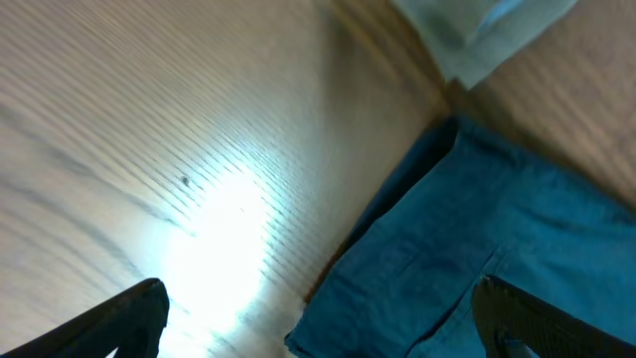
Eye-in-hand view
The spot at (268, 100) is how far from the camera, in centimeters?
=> Around 22.7 centimeters.
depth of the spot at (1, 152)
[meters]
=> Somewhere near 0.233 meters.
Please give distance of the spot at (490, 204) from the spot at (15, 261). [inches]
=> Around 14.8 inches.
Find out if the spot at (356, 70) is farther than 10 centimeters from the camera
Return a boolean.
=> True
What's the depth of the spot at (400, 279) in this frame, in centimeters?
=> It's about 25.8 centimeters away.
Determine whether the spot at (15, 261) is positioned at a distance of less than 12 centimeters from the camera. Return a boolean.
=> False
